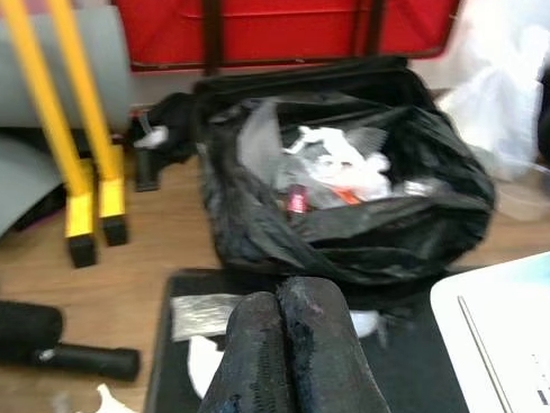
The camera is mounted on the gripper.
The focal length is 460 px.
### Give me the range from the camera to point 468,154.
84.2 cm.

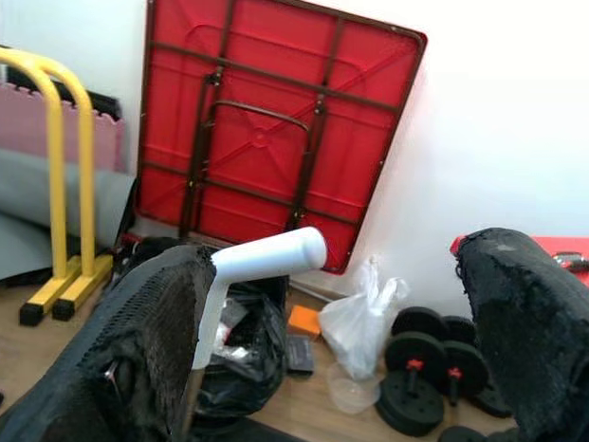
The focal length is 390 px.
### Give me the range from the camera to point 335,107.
124.3 cm.

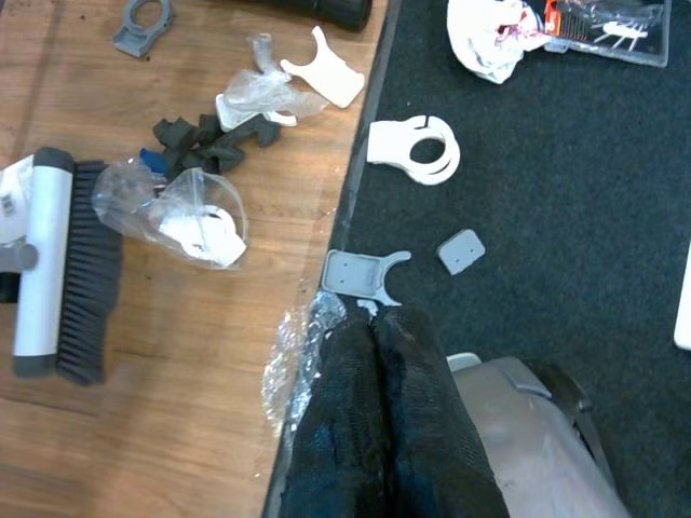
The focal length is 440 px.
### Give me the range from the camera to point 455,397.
6.5 cm.

